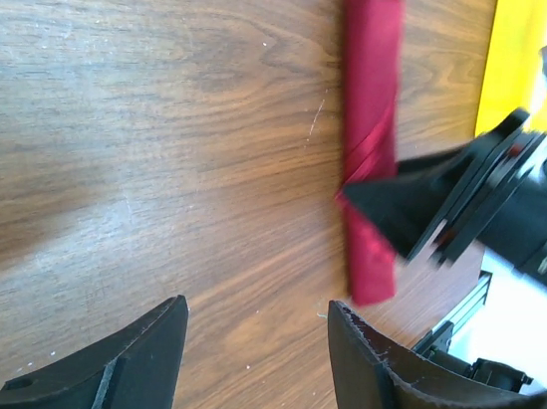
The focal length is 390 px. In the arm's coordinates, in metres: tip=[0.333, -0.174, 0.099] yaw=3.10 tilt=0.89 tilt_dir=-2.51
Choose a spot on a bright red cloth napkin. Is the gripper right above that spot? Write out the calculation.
Bright red cloth napkin: pixel (374, 20)
Spot straight below the gripper: (144, 247)
Gap right in the image ≈ 0.164 m
Gap up in the image ≈ 0.128 m
Image right, in the arm's axes = (cos(yaw), sin(yaw)) = (cos(3.10), sin(3.10)) = (-0.999, 0.042)
Image up, in the arm's axes = (-sin(yaw), cos(yaw)) = (-0.042, -0.999)
Move = gap right × image right + gap up × image up = 0.164 × (-0.999, 0.042) + 0.128 × (-0.042, -0.999) = (-0.169, -0.121) m
Goal = tip + move = (0.333, -0.174) + (-0.169, -0.121) = (0.164, -0.295) m
Distance to move = √((-0.169)² + (-0.121)²) = 0.208 m
Lined up (within 0.02 m)? 0.208 ≥ 0.02, so no
